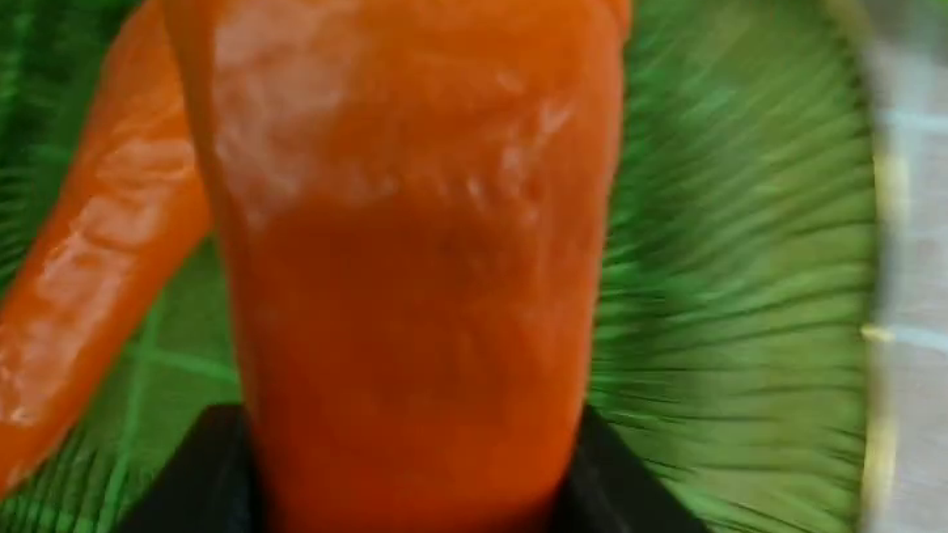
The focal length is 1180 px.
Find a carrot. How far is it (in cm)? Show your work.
Location: (123, 231)
Edge pixels: (29, 255), (148, 307)
Apparent span = sqrt((148 - 29)**2 + (307 - 255)**2) = 130 px
Real span ~ 2.2 cm
Depth = focal length * real span / apparent span = 1180 * 2.2 / 130 = 20.0 cm
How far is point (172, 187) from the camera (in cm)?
20.0
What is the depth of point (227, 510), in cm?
9.3
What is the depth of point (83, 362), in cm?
20.7
